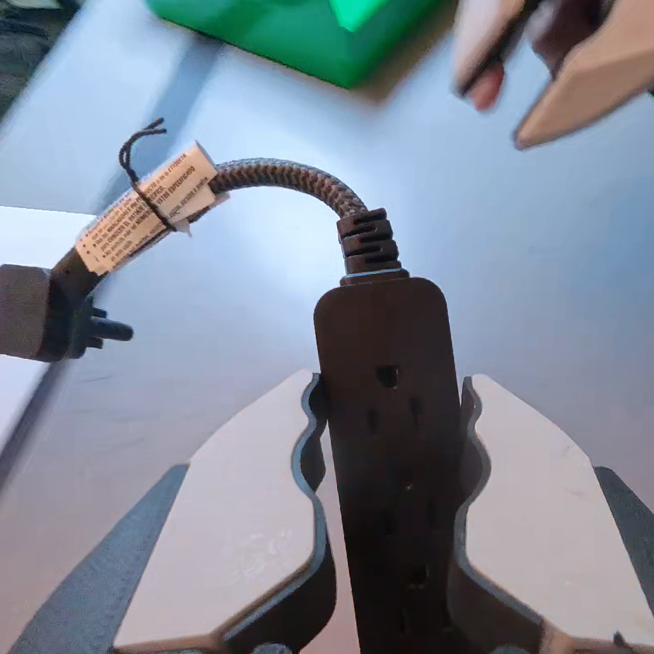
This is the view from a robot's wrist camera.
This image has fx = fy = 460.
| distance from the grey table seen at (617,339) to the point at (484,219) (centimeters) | 12.3 |
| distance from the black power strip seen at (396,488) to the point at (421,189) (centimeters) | 27.7 |
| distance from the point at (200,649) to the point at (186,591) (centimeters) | 1.0 |
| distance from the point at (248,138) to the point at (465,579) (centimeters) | 42.2 |
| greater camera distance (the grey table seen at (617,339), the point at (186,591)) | grey table seen at (617,339) |
